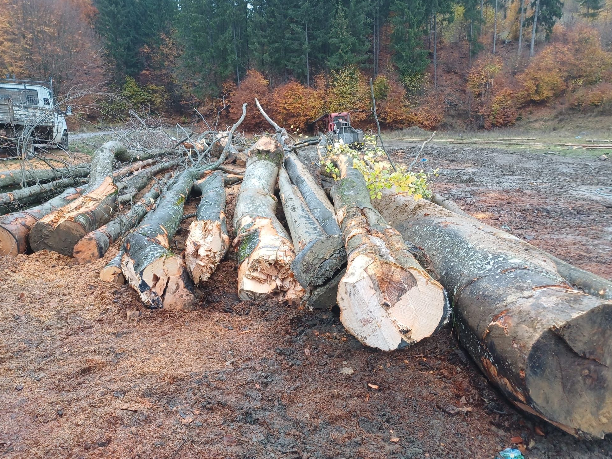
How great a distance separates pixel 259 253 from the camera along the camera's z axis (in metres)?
3.54

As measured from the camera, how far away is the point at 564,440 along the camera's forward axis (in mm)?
2013

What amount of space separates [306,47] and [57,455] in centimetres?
3598

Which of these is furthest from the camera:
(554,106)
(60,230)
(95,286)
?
(554,106)

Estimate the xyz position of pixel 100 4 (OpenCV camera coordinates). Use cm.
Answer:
(-2034, -2235, 3735)

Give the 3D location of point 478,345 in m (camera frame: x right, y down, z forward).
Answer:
(1.08, 0.73, 2.34)

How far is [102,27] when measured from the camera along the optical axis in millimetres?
36921

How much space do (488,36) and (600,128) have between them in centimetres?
2159

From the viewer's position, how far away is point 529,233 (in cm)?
570

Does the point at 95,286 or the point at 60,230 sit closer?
the point at 95,286

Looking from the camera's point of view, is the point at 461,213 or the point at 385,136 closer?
the point at 461,213

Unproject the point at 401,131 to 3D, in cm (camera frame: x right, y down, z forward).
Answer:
(770, -786, 3002)

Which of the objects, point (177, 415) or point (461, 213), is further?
point (461, 213)

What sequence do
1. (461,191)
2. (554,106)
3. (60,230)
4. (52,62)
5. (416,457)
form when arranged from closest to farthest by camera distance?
(416,457)
(60,230)
(461,191)
(52,62)
(554,106)

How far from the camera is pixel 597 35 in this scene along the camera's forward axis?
107ft

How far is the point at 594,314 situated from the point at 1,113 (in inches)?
533

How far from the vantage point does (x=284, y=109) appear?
32.4 m

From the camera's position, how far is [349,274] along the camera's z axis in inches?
94.7

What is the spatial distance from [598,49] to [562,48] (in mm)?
2599

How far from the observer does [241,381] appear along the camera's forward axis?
248 centimetres

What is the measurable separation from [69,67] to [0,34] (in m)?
4.50

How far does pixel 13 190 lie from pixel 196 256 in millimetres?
4209

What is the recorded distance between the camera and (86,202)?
489 cm
